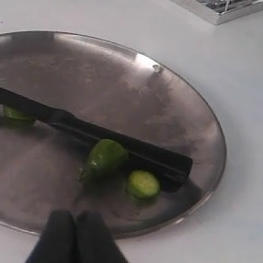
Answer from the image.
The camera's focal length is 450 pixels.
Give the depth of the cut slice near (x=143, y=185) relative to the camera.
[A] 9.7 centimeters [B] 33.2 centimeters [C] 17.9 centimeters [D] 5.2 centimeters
B
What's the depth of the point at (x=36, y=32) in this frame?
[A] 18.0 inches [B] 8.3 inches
A
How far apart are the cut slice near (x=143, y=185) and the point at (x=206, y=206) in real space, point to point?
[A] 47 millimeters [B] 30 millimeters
A
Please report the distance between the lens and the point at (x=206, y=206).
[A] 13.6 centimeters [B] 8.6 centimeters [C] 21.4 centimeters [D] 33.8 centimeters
D
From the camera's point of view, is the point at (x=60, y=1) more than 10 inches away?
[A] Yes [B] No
A
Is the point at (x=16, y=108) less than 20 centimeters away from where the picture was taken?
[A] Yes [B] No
B
